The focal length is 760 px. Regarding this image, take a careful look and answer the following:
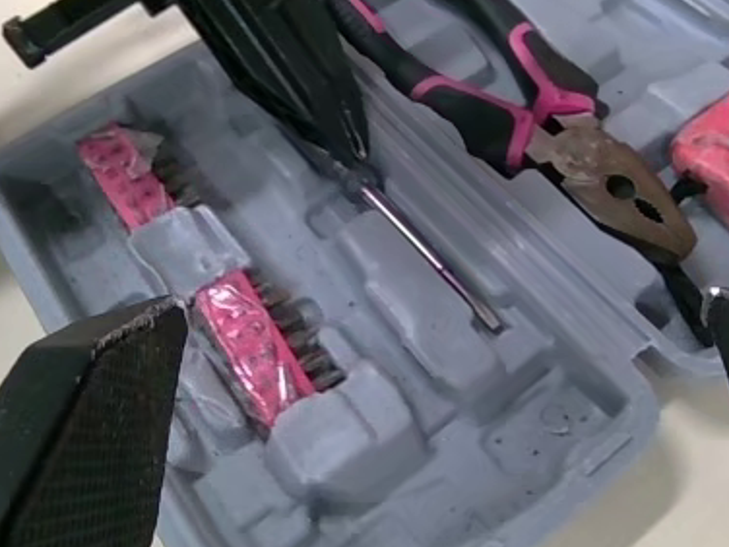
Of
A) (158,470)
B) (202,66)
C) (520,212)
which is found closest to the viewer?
(158,470)

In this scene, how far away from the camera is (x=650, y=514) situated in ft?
0.62

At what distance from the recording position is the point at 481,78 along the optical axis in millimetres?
261

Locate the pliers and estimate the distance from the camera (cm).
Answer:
(538,109), 24.7 cm

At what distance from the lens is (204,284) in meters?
0.22

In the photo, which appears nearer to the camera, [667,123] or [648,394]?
[648,394]

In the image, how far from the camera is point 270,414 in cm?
20.2

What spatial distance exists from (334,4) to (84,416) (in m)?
0.24

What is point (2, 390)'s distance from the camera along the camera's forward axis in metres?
0.07

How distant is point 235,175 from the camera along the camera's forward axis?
0.26m

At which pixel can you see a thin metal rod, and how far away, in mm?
(431, 257), 224 mm

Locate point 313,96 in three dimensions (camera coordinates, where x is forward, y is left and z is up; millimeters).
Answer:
(226, 15, 53)

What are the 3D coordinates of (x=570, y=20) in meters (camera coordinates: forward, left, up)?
(0.267, -0.073, 0.090)

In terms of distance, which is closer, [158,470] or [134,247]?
[158,470]

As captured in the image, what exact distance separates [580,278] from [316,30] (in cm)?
10.5

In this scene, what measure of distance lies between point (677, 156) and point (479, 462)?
0.368 ft

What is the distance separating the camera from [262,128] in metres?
0.26

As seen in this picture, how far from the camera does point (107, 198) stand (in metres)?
0.25

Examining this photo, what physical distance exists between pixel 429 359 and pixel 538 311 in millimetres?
33
